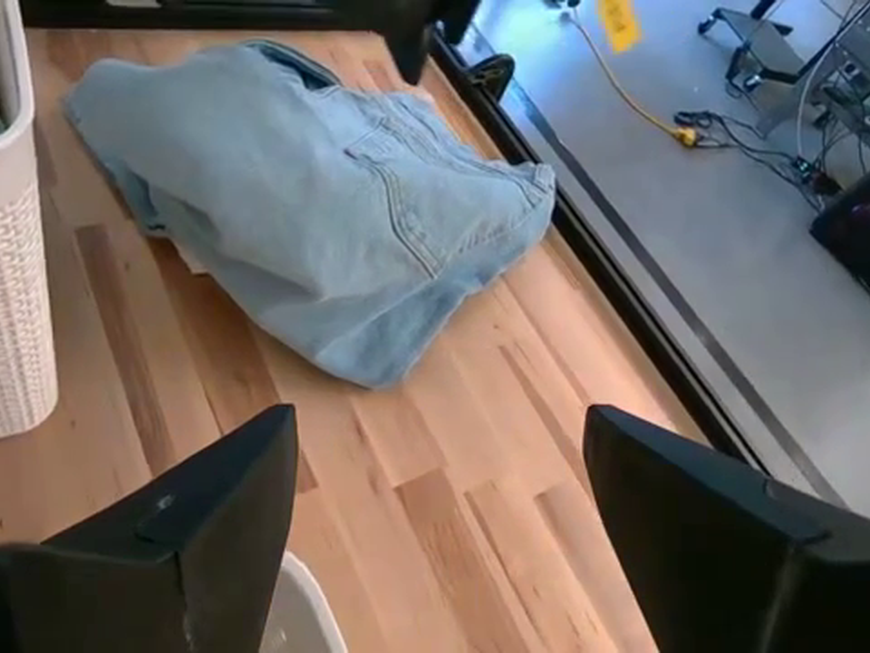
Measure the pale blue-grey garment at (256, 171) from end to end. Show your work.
True span ≈ 28.5 cm
Endpoints: (83, 78), (477, 290)
Span in pixels = √((477 − 83)² + (290 − 78)²) = 447 px
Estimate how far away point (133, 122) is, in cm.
29.3
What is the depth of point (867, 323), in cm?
227.2
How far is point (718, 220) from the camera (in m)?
2.34
